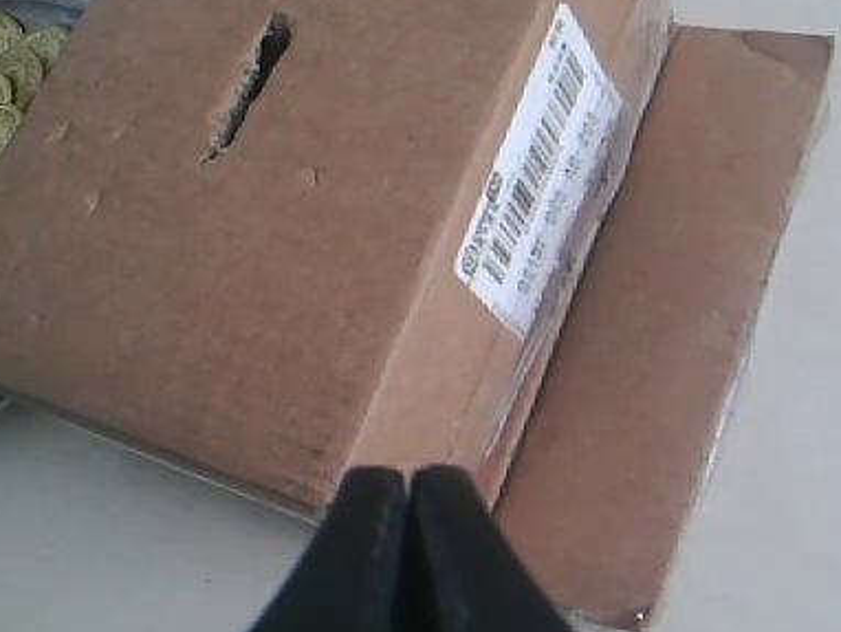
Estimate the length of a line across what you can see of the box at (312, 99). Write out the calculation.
Real size ≈ 15.7 cm
Edges: (87, 11), (602, 212)
Size in the image = √((602 − 87)² + (212 − 11)²) = 553 px
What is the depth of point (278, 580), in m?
0.334
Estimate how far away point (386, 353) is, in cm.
23.5
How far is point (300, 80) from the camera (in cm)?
27.4
